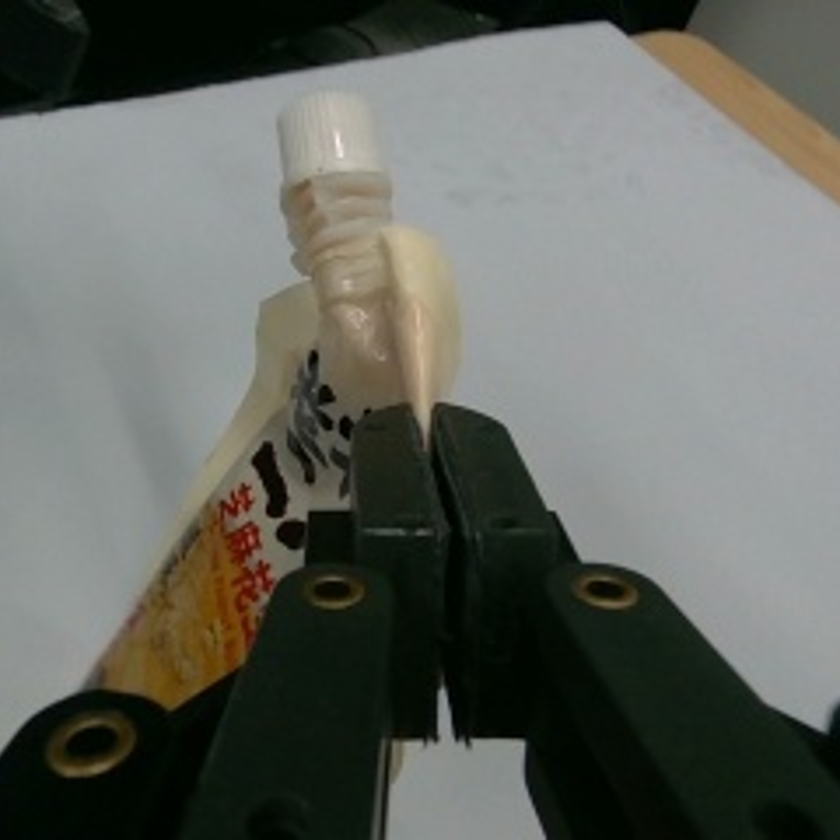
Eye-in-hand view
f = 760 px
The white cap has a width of 0.6in.
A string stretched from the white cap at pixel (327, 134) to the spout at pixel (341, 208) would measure 0.5in.
